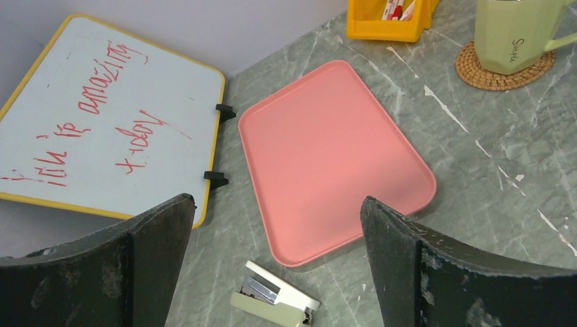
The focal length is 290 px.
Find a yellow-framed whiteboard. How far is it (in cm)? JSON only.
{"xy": [109, 115], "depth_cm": 44.3}
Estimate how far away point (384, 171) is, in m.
0.380
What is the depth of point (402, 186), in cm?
35.9
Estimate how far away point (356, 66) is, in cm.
49.9
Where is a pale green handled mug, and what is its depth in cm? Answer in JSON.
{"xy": [516, 23], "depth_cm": 30.0}
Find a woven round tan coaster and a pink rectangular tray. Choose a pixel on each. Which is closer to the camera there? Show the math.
Woven round tan coaster: pixel (482, 78), depth: about 38.3 cm
Pink rectangular tray: pixel (331, 153), depth: about 42.8 cm
Comparison: 38.3 < 42.8
Closer to the camera: woven round tan coaster
